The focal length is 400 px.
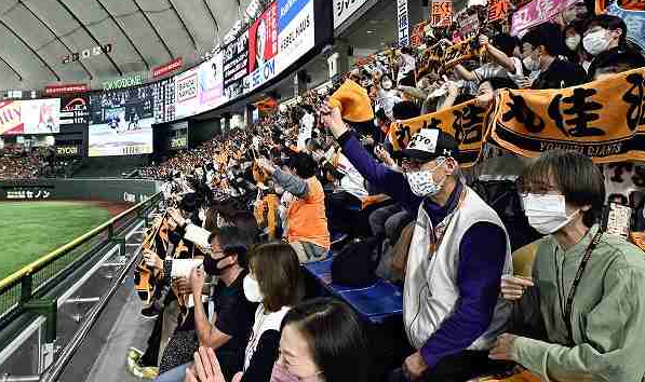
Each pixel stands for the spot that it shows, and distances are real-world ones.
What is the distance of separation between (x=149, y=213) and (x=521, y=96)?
33.8 feet

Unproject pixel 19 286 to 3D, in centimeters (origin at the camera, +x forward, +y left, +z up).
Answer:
(349, 280, -89)

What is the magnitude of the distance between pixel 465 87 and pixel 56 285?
4535 mm

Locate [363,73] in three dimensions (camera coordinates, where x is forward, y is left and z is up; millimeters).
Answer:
(8990, -887, 2625)

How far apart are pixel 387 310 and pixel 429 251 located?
1.87 ft

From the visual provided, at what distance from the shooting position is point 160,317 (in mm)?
3890

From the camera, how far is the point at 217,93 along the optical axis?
87.3 feet

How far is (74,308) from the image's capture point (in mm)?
4125

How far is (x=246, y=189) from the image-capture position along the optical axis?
7.55 m

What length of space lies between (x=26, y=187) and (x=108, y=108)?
38.1 ft

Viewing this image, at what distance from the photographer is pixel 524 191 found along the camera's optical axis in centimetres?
174

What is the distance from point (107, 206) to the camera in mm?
22599

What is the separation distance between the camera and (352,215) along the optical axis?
4650mm

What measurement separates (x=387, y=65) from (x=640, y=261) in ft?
24.3

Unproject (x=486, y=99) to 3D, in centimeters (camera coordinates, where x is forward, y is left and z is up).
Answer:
(301, -117, 66)

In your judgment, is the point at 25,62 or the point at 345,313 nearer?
the point at 345,313

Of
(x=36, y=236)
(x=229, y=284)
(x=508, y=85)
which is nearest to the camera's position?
(x=229, y=284)

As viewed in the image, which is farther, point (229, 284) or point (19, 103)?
point (19, 103)

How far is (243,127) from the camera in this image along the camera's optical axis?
90.4ft

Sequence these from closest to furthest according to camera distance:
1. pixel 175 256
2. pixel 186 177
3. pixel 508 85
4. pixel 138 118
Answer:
pixel 508 85 → pixel 175 256 → pixel 186 177 → pixel 138 118

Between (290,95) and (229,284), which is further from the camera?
(290,95)

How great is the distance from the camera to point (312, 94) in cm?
1481

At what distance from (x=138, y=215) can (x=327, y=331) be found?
1049 centimetres
